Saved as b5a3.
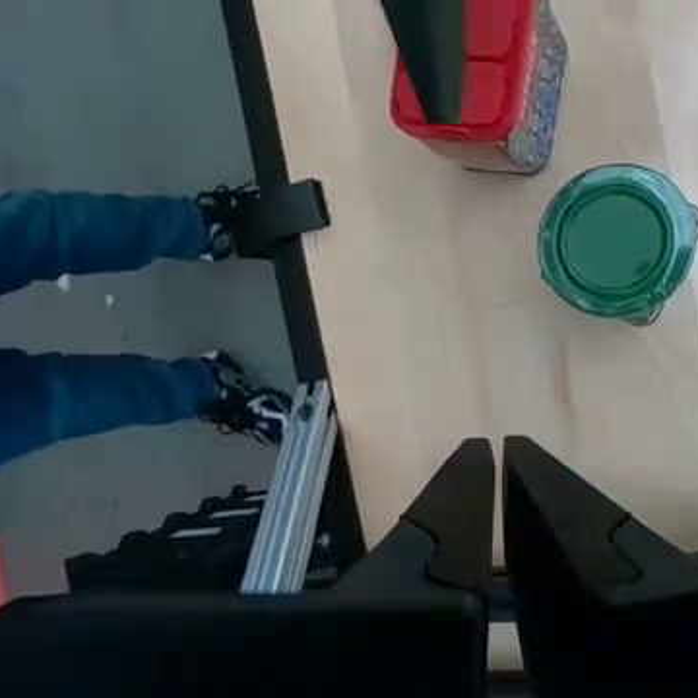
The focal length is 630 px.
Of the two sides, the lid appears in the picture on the right.
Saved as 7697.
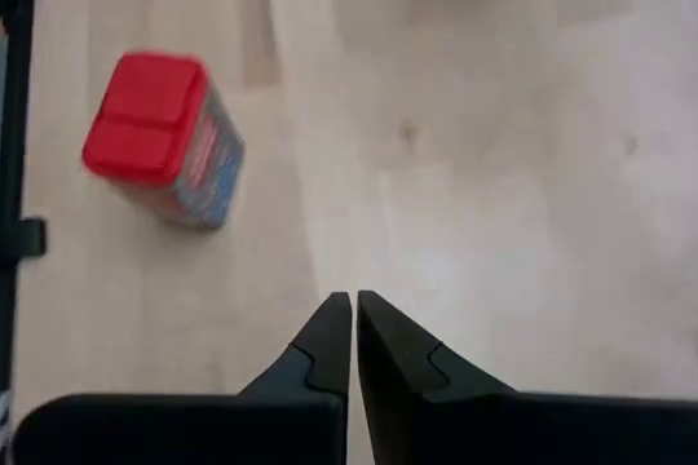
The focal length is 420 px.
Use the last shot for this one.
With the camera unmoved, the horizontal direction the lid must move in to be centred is right.
